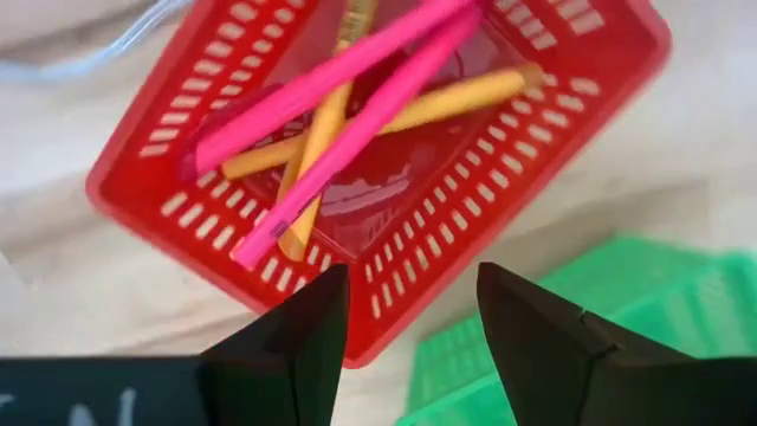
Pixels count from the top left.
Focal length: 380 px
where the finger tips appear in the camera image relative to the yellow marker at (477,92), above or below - below
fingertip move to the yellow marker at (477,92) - 28 mm right, 50 mm up, 64 mm forward
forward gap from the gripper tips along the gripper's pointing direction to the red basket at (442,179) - 73 mm
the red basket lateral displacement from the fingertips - 17 mm right
